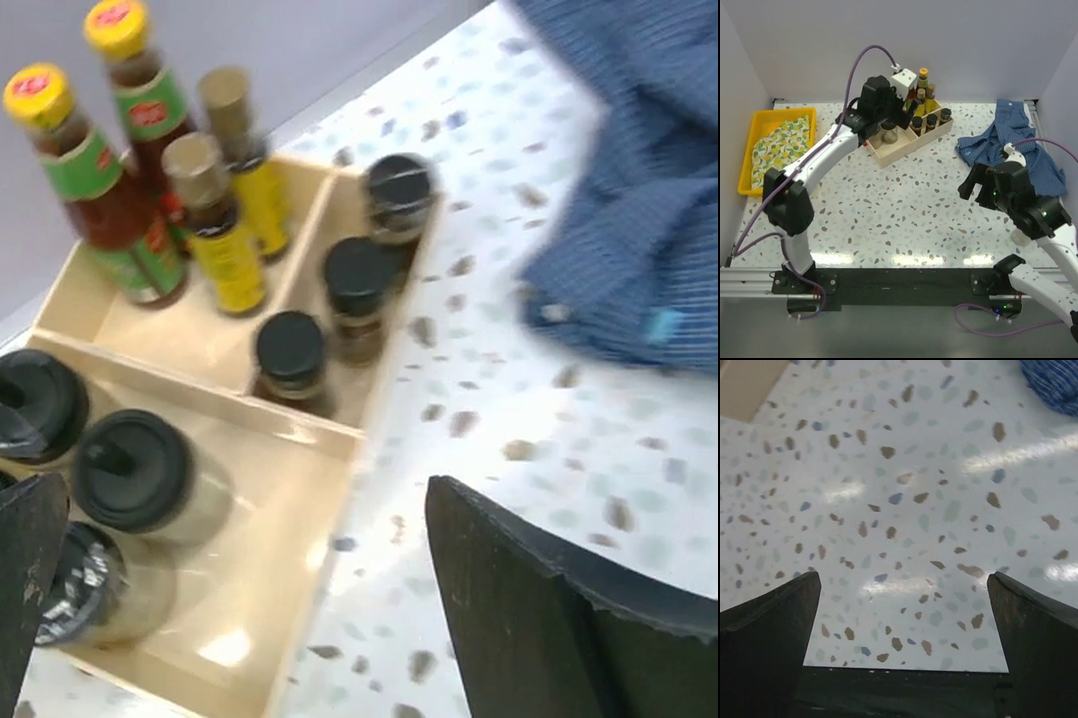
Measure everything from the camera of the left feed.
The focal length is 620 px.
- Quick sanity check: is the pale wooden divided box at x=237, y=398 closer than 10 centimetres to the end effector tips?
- no
